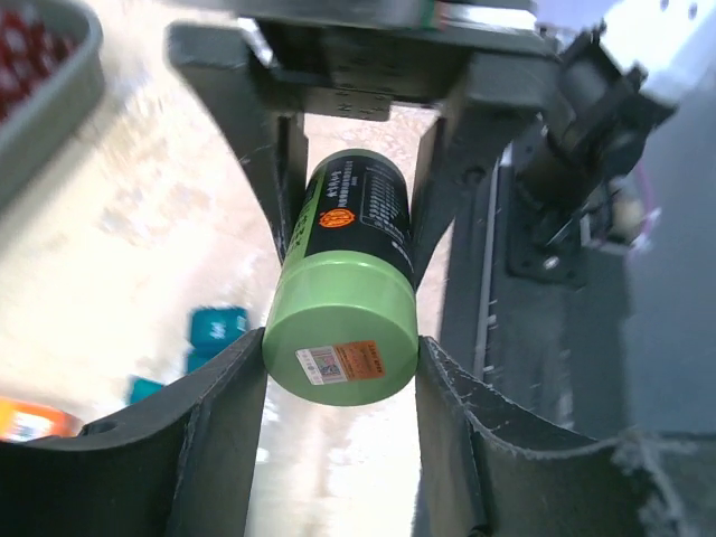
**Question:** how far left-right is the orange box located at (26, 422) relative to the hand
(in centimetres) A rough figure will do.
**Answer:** 19cm left

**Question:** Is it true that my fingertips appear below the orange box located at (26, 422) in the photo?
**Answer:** no

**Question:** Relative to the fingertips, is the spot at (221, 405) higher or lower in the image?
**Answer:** lower

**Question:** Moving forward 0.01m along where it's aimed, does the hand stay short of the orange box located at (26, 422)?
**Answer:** yes

